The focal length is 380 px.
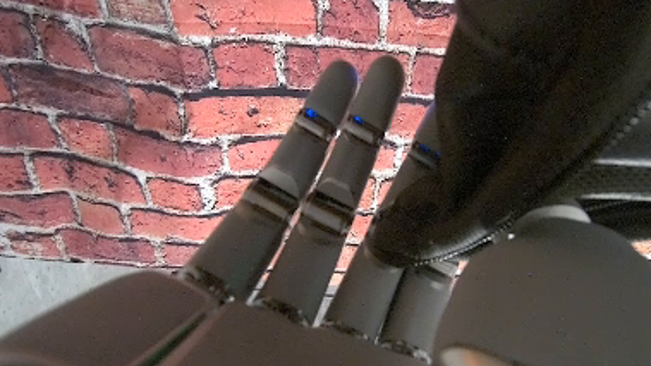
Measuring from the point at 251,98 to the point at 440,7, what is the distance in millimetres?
308

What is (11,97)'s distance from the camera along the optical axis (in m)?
0.714

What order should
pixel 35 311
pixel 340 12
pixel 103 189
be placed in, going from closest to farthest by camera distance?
pixel 340 12
pixel 103 189
pixel 35 311

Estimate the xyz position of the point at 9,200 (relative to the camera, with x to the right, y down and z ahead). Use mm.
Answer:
(-547, 37, 788)

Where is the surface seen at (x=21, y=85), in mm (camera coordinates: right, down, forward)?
(-456, -131, 705)

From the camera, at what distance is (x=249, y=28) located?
0.584 m

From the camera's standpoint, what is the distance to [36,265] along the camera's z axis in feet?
3.338

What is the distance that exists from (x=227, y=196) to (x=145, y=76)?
206 mm

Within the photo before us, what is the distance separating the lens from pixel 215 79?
0.615m

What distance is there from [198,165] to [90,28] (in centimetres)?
21.4

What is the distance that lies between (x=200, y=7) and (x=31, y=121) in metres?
0.368

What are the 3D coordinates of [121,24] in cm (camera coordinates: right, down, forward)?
(-26.9, -19.2, 60.9)

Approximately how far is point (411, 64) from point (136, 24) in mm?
385

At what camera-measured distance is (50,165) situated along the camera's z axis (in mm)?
756

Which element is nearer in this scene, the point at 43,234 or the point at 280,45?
the point at 280,45

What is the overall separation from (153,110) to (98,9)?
0.130 m

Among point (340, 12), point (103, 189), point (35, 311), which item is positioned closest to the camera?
point (340, 12)

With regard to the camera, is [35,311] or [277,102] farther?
[35,311]

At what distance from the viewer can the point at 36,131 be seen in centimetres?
73.4

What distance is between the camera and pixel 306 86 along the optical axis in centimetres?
63.1

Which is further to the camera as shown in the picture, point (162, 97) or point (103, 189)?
point (103, 189)

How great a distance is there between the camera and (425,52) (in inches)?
23.61

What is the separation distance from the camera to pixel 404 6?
1.875 ft
